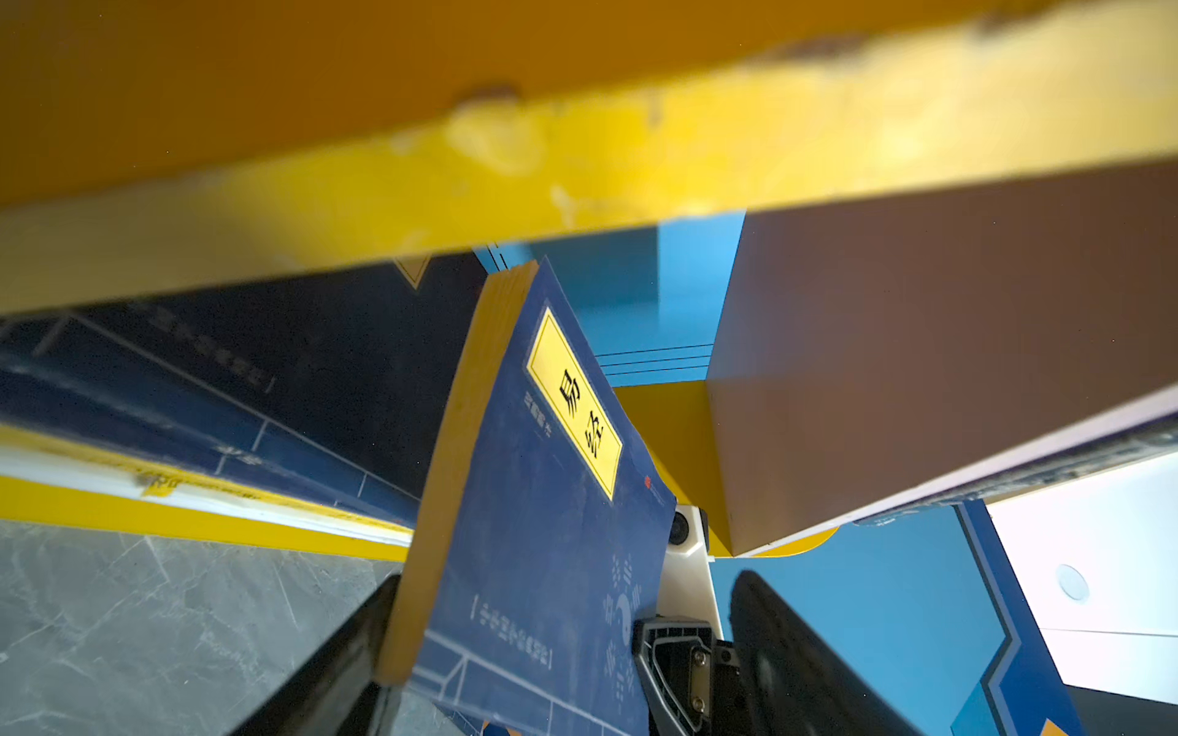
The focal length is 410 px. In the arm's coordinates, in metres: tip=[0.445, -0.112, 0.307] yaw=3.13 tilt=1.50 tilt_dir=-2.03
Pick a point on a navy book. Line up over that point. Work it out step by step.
Navy book: at (534, 565)
Spot straight below the gripper: (477, 604)
Gap right in the image ≈ 0.023 m
Gap up in the image ≈ 0.013 m
Image right, in the arm's axes = (cos(yaw), sin(yaw)) = (cos(3.13), sin(3.13)) = (-1.000, 0.012)
Image up, in the arm's axes = (-sin(yaw), cos(yaw)) = (-0.012, -1.000)
Move = gap right × image right + gap up × image up = 0.023 × (-1.000, 0.012) + 0.013 × (-0.012, -1.000) = (-0.023, -0.013) m
Target = tip + move = (0.445, -0.112) + (-0.023, -0.013) = (0.422, -0.125) m
Distance to move = √((-0.023)² + (-0.013)²) = 0.026 m
Lined up before the move (within 0.02 m)? 0.026 ≥ 0.02, so no
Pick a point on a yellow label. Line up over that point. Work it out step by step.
Yellow label: at (554, 366)
Spot straight below the gripper: (477, 604)
Gap right in the image ≈ 0.005 m
Gap up in the image ≈ 0.067 m
Image right, in the arm's axes = (cos(yaw), sin(yaw)) = (cos(3.13), sin(3.13)) = (-1.000, 0.012)
Image up, in the arm's axes = (-sin(yaw), cos(yaw)) = (-0.012, -1.000)
Move = gap right × image right + gap up × image up = 0.005 × (-1.000, 0.012) + 0.067 × (-0.012, -1.000) = (-0.006, -0.067) m
Target = tip + move = (0.445, -0.112) + (-0.006, -0.067) = (0.439, -0.179) m
Distance to move = √((-0.006)² + (-0.067)²) = 0.067 m
Lined up before the move (within 0.02 m)? 0.067 ≥ 0.02, so no
